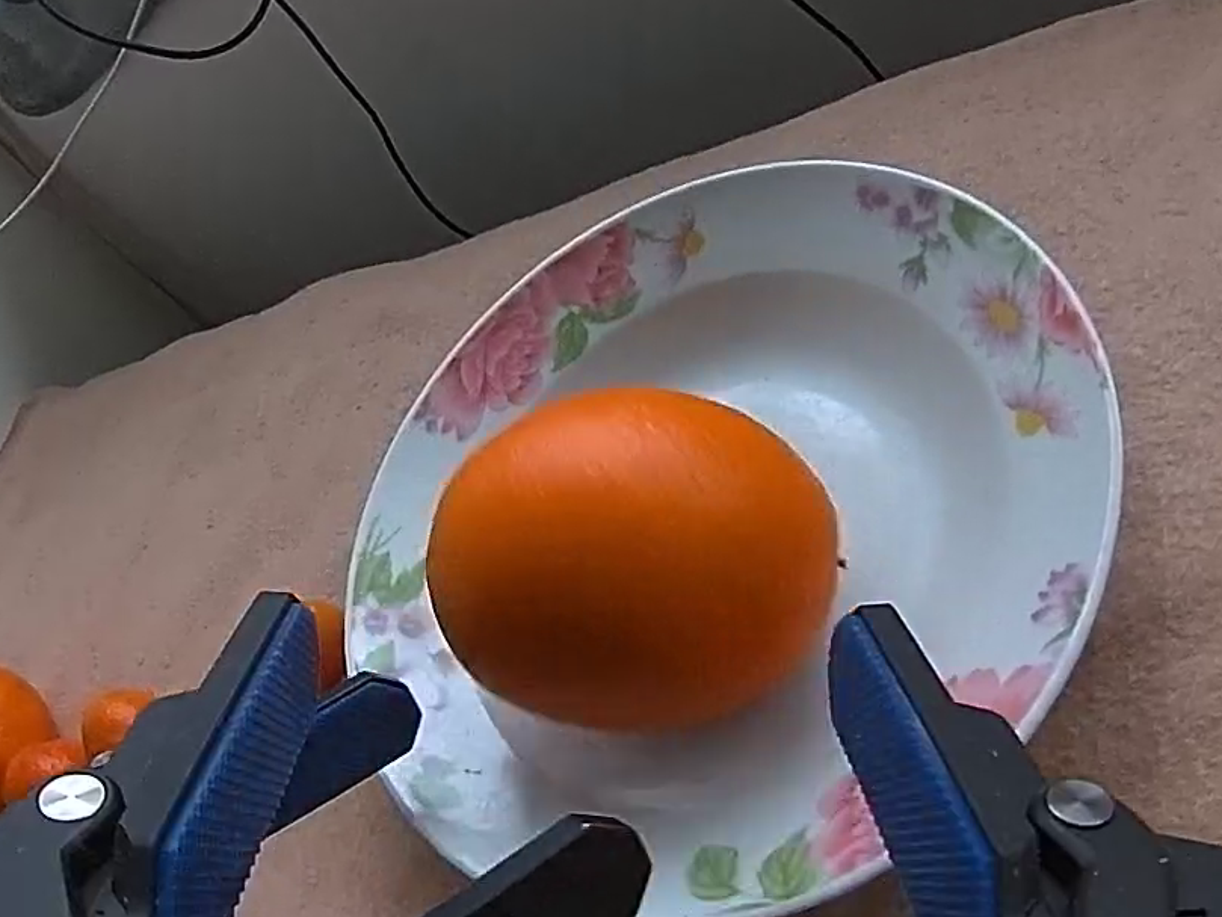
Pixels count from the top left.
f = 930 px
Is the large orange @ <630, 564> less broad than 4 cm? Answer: nope
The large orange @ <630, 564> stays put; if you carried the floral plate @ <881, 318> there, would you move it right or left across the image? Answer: left
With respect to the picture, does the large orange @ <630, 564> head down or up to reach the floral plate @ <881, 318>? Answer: up
